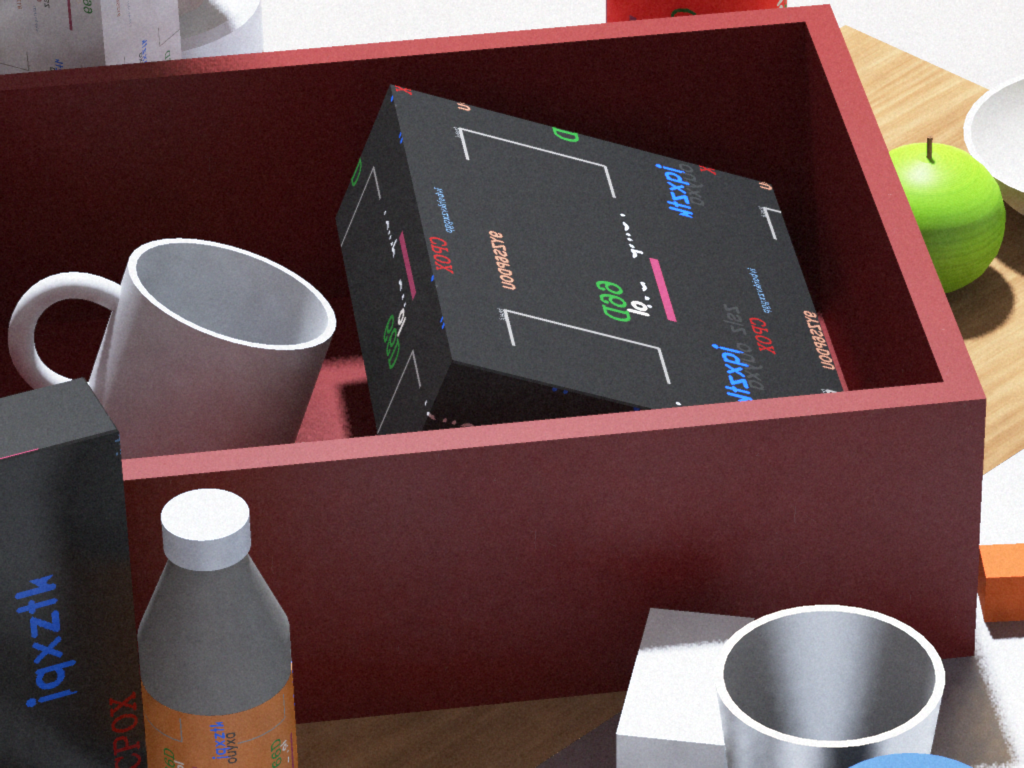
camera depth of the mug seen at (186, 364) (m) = 1.72
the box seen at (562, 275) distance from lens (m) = 1.77
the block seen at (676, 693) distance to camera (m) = 1.65
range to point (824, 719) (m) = 1.63
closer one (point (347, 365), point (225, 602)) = point (225, 602)
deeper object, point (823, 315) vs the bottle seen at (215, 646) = point (823, 315)
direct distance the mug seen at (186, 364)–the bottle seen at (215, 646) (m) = 0.19
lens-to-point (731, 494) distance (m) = 1.68
